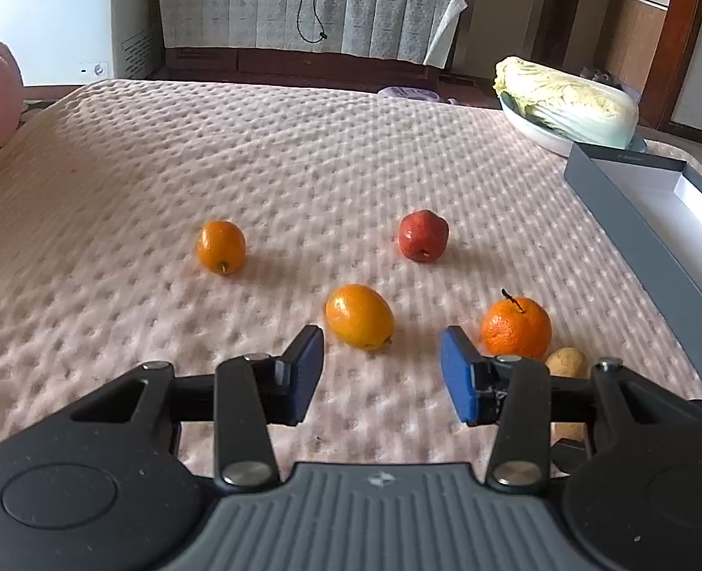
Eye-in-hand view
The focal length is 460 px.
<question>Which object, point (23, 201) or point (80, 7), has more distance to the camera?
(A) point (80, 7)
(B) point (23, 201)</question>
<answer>A</answer>
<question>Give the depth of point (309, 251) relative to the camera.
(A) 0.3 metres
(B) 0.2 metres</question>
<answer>A</answer>
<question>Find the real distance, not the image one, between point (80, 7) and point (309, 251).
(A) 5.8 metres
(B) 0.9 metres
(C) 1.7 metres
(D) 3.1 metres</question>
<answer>C</answer>
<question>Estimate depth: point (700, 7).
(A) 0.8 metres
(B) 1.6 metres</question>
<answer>B</answer>
